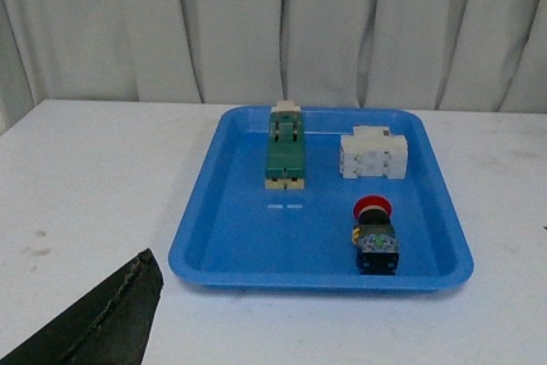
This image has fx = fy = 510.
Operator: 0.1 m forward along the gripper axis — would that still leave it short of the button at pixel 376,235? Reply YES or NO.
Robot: YES
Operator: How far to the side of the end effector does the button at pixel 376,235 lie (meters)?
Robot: 0.05 right
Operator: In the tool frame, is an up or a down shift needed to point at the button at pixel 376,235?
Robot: down
